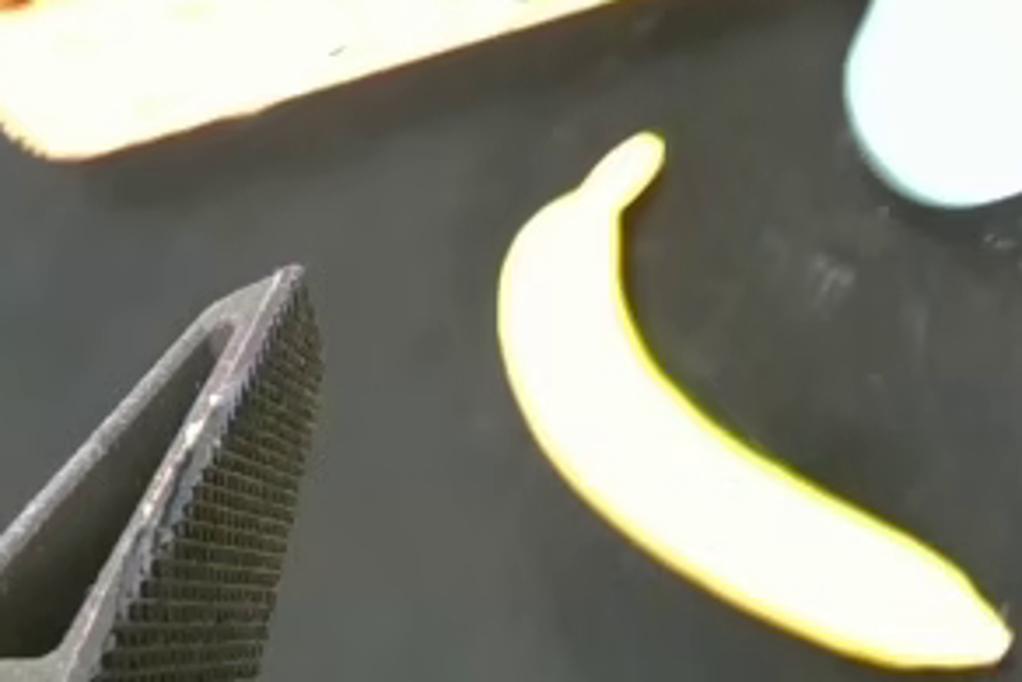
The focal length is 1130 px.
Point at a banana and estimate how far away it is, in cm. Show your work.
Position in the image: (719, 459)
Endpoints: (542, 211), (863, 661)
Apparent span = sqrt((863 - 542)**2 + (661 - 211)**2) = 553 px
True span ~ 16.0 cm
Distance from the camera = focal length * true span / apparent span = 1130 * 16.0 / 553 = 32.7 cm
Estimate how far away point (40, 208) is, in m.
0.355
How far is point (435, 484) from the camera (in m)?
0.335
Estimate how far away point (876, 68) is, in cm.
32.6
